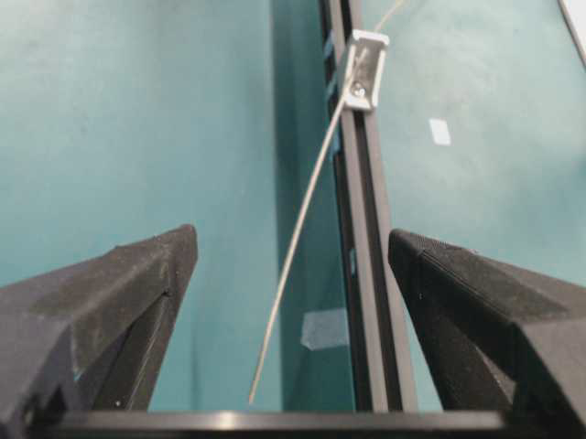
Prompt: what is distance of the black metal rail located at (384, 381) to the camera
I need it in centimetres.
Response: About 23.4 cm

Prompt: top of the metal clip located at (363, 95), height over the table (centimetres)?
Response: About 6.3 cm

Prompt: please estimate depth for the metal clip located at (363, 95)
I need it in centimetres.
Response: About 30.6 cm

